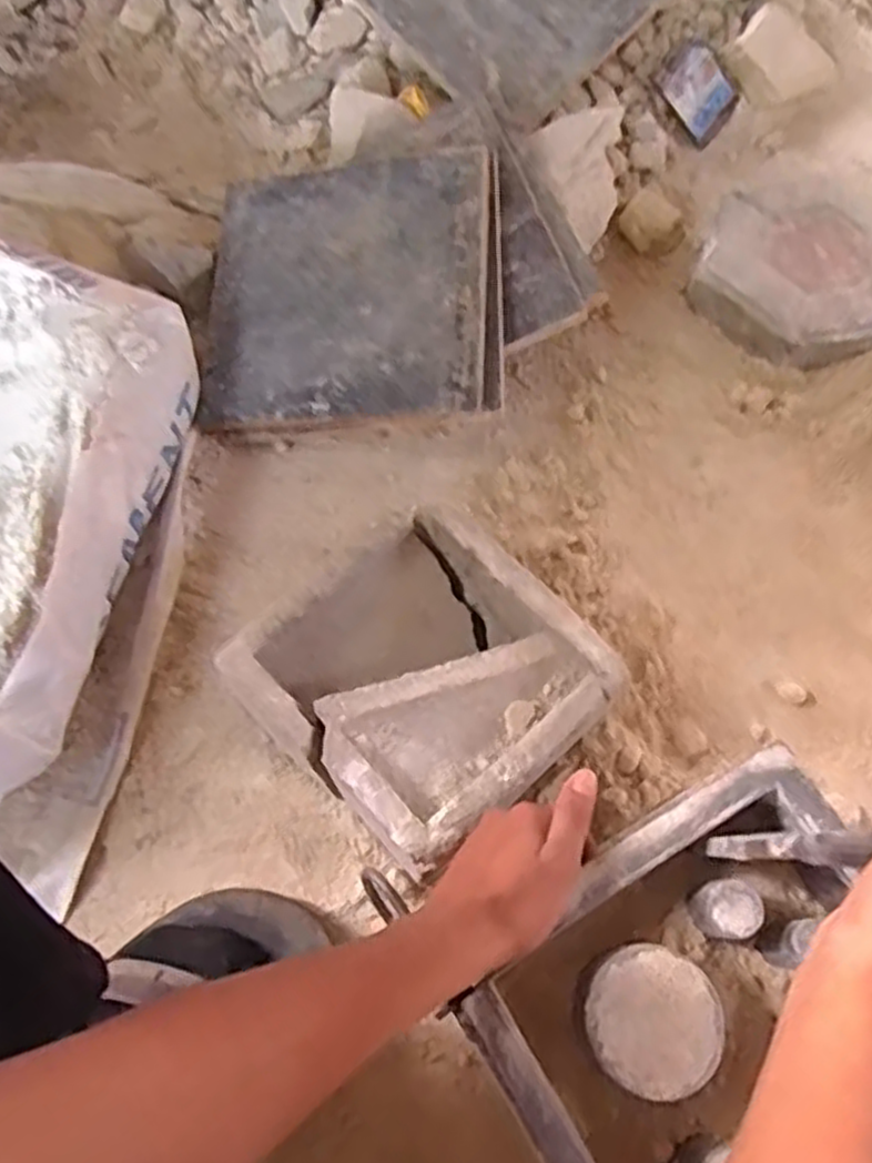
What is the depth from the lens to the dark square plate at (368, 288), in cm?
73.4
